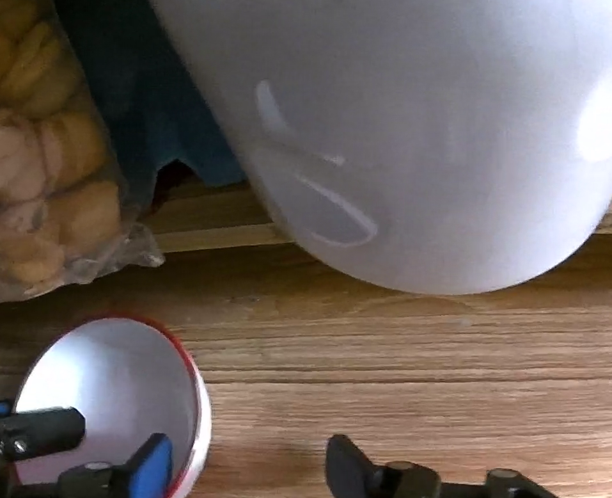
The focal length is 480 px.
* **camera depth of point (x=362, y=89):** 0.066 meters
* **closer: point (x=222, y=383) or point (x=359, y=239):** Point (x=359, y=239)
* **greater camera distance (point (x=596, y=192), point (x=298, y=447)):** Point (x=298, y=447)
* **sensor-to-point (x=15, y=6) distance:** 0.109 meters
